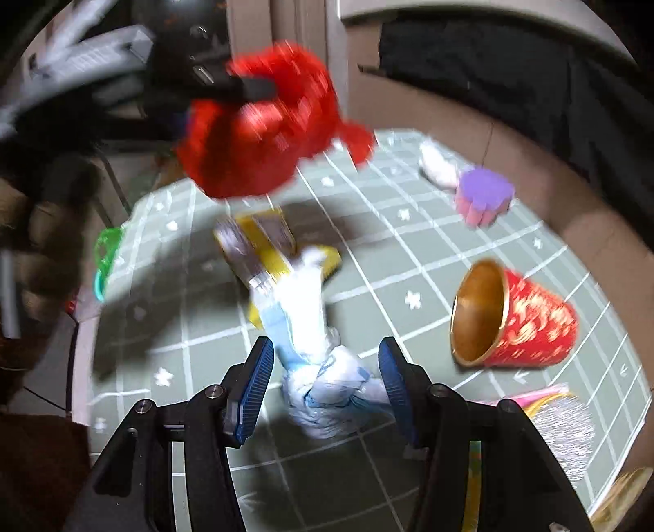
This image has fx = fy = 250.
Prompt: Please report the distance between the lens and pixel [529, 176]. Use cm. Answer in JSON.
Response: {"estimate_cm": 24.0}

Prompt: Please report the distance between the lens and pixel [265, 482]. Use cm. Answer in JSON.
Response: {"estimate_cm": 10.7}

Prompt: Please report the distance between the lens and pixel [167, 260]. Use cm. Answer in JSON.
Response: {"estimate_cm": 22.4}

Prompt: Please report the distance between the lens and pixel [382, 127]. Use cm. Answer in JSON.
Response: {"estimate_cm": 53.0}

